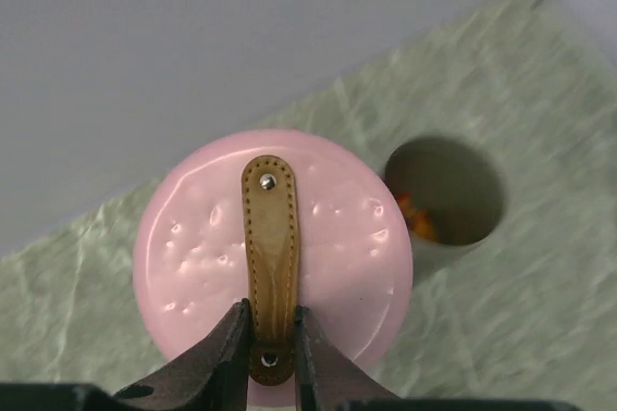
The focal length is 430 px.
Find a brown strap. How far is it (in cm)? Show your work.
Location: (270, 214)
Edges: (267, 155), (278, 382)
Size in pixels = sqrt((278 - 267)**2 + (382 - 155)**2) = 227 px
Real size ~ 8.1 cm
Distance from the camera = focal length * real size / size in pixels = 430 * 8.1 / 227 = 15.3 cm
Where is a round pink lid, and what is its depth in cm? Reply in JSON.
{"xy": [190, 269], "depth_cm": 15.4}
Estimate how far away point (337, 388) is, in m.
0.078
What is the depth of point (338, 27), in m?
0.463
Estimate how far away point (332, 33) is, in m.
0.463
